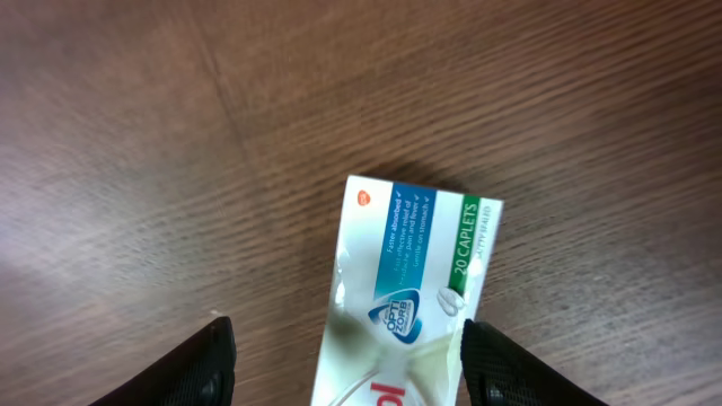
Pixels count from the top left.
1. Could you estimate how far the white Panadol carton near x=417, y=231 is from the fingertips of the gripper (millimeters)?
Roughly 36 mm.
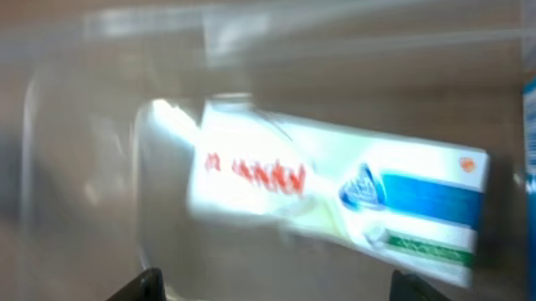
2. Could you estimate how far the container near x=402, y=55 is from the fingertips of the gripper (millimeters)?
Roughly 134 mm.
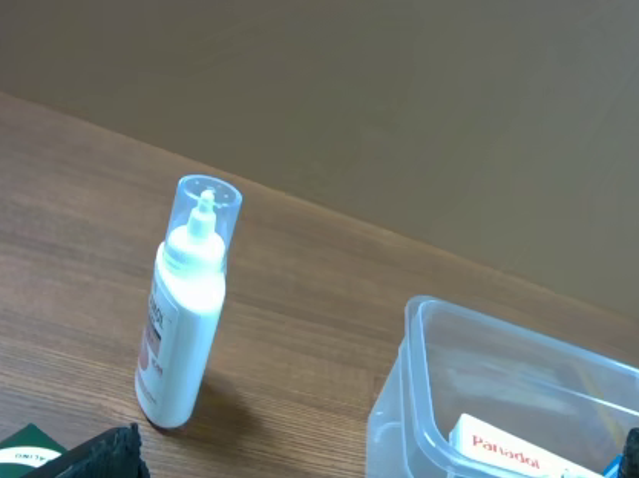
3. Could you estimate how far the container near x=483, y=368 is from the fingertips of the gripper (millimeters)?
Roughly 260 mm.
